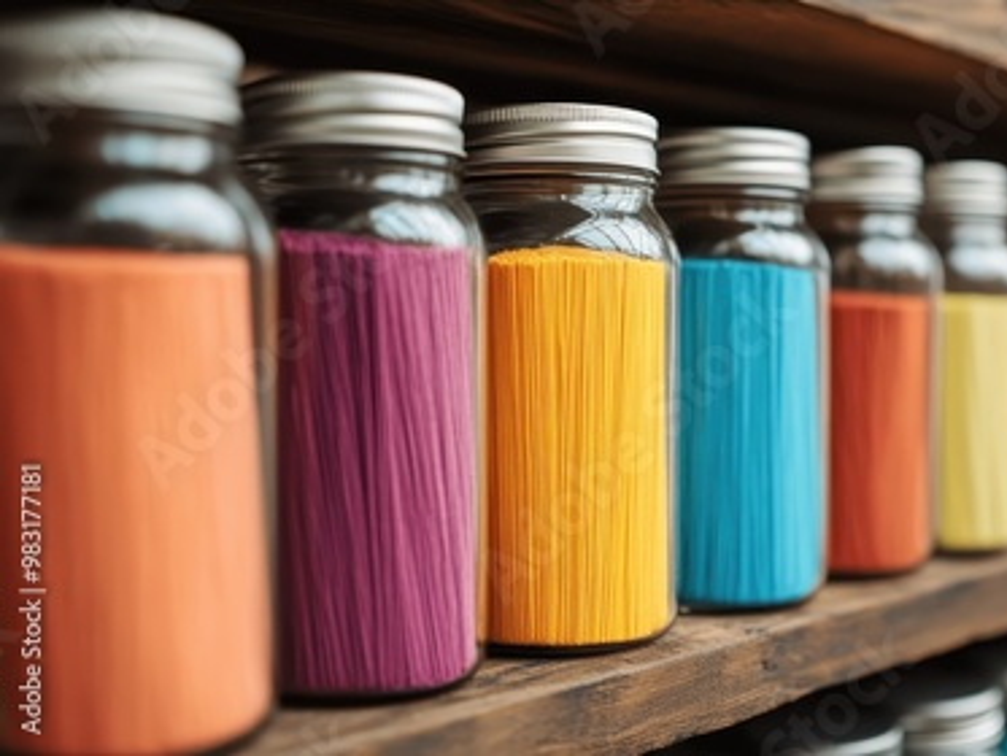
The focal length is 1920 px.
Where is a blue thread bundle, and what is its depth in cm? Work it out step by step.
Position in the image: (749, 436)
Edges: (749, 263), (751, 606)
Size in pixels = √((751 − 749)² + (606 − 263)²) = 343 px
Actual size ≈ 9.8 cm
Depth = focal length × actual size ÷ size in pixels = 1920 × 9.8 ÷ 343 = 54.9 cm
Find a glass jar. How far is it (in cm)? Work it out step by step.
Position in the image: (373, 382)
Edges: (357, 74), (384, 695)
Size in pixels = √((384 − 357)² + (695 − 74)²) = 622 px
Actual size ≈ 14.4 cm
Depth = focal length × actual size ÷ size in pixels = 1920 × 14.4 ÷ 622 = 44.5 cm
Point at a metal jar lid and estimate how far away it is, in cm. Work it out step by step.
Position in the image: (352, 112)
Edges: (244, 109), (463, 114)
Size in pixels = √((463 − 244)² + (114 − 109)²) = 219 px
Actual size ≈ 5.1 cm
Depth = focal length × actual size ÷ size in pixels = 1920 × 5.1 ÷ 219 = 44.7 cm
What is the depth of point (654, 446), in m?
0.508
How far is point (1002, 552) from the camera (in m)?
0.668
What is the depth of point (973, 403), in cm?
65.1
